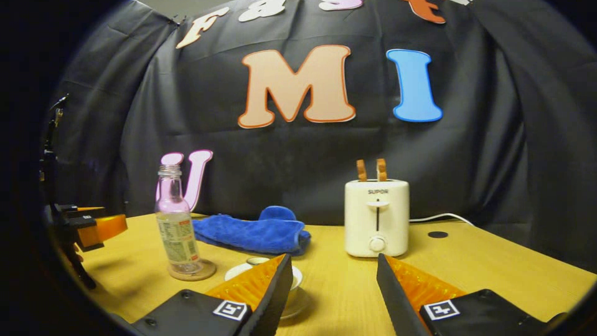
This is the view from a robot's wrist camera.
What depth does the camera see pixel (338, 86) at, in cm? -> 60.1 cm
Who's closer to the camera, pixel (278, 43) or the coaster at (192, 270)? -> the coaster at (192, 270)
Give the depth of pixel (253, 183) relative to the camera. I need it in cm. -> 73.4 cm
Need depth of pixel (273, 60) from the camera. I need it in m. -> 0.624 m
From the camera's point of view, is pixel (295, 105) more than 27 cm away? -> yes
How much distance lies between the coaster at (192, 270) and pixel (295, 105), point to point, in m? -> 0.593 m
